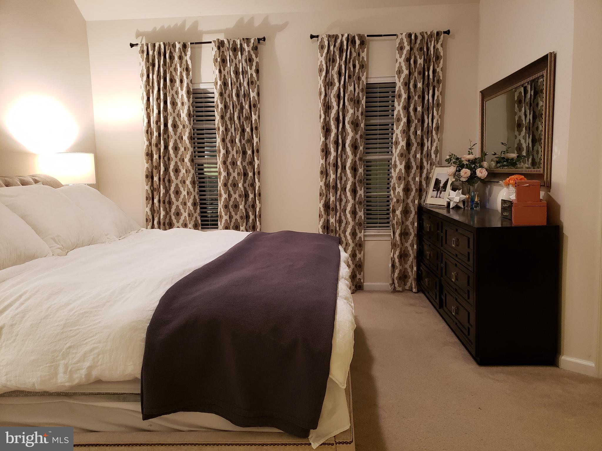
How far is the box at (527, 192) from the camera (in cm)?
277.7
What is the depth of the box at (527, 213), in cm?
277.5
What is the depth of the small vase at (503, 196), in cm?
326.8
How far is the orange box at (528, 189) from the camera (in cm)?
277.7
